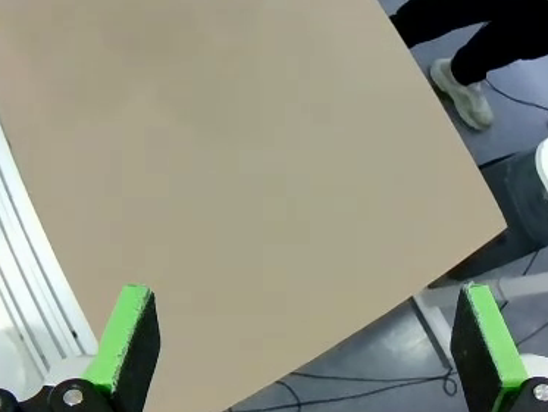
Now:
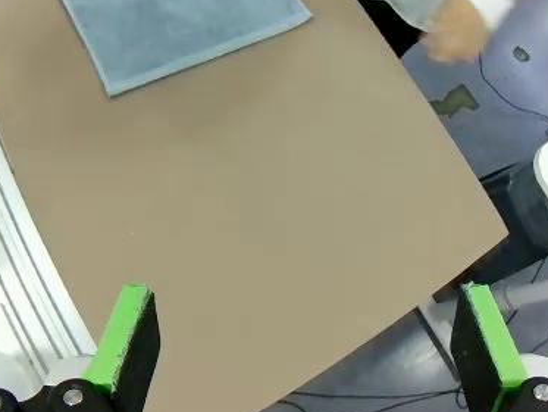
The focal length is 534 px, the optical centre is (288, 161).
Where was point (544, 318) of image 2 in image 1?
[535, 310]
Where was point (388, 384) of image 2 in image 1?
[377, 367]
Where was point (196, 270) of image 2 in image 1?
[191, 251]
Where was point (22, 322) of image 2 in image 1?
[14, 298]
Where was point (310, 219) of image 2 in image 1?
[309, 204]
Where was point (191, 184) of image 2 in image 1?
[190, 164]
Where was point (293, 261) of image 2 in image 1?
[289, 245]
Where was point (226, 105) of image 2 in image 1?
[229, 84]
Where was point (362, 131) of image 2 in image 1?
[364, 116]
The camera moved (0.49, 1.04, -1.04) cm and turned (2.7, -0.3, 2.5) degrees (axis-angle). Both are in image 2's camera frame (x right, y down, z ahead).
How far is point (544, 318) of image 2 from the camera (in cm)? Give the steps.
Match in image 1: (535, 310)
Lens distortion: too large to triangulate
Depth by eye ~ 173.3 cm
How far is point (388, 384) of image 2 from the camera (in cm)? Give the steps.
Match in image 1: (377, 367)
Lens distortion: too large to triangulate
Depth by eye ~ 154.6 cm
